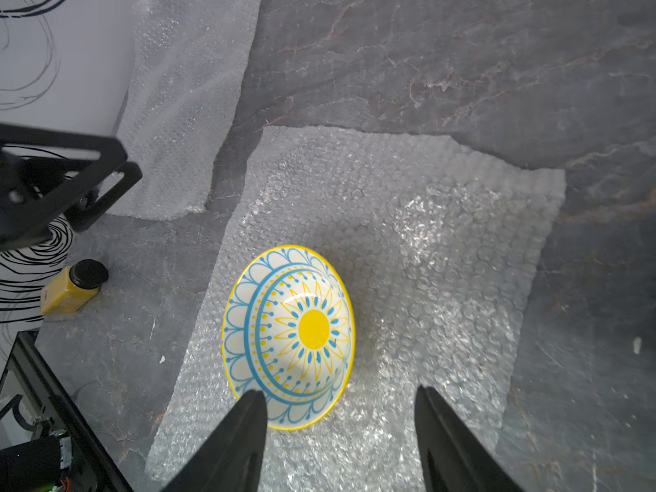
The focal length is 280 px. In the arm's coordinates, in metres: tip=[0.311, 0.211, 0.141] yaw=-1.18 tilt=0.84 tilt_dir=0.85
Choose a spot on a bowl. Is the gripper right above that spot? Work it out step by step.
Bowl: at (288, 330)
Going straight down, the gripper lands at: (418, 361)
Offset right in the image ≈ -0.107 m
Offset up in the image ≈ 0.020 m
Image right, in the arm's axes = (cos(yaw), sin(yaw)) = (cos(-1.18), sin(-1.18)) = (0.381, -0.925)
Image up, in the arm's axes = (-sin(yaw), cos(yaw)) = (0.925, 0.381)
Move = offset right * image right + offset up * image up = -0.107 * (0.381, -0.925) + 0.020 * (0.925, 0.381) = (-0.022, 0.107) m
New position = tip + move = (0.311, 0.211) + (-0.022, 0.107) = (0.289, 0.318) m
Length of the move = sqrt((-0.022)^2 + 0.107^2) = 0.109 m
Lined up (within 0.02 m)? 0.109 >= 0.02, so no
